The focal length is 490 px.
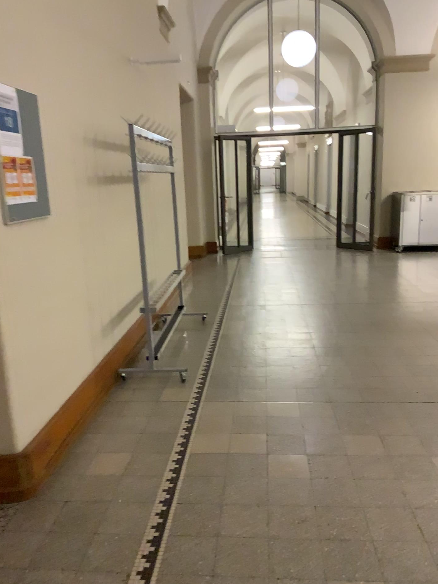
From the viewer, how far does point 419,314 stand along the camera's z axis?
477 cm

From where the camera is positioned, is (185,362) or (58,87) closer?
(58,87)

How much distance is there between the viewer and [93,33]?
3.27 meters

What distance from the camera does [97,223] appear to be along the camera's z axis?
3.34 metres

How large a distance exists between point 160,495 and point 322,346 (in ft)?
7.10

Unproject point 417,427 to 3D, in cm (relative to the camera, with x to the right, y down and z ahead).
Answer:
(109, 75, 272)

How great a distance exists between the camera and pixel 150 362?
3.71 meters

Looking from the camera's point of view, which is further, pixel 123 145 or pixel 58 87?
pixel 123 145

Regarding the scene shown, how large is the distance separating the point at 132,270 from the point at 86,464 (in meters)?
2.09

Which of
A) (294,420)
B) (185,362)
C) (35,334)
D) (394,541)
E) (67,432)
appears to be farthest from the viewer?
(185,362)

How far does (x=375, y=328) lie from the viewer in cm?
443

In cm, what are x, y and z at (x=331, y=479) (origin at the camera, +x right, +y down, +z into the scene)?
(53, 87, 231)

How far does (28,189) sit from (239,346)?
2322 millimetres

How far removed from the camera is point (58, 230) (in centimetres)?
268

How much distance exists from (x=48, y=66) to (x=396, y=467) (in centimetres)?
268

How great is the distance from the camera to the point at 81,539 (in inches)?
78.4

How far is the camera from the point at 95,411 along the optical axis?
3081 mm

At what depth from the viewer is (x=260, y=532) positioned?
1.99 meters

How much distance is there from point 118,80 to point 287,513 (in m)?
3.30

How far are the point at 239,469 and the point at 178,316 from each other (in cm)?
268

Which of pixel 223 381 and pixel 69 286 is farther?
pixel 223 381

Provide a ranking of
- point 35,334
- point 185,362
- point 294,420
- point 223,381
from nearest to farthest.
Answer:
point 35,334
point 294,420
point 223,381
point 185,362

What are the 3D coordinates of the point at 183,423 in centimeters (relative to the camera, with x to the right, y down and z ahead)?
(-21, 77, 290)
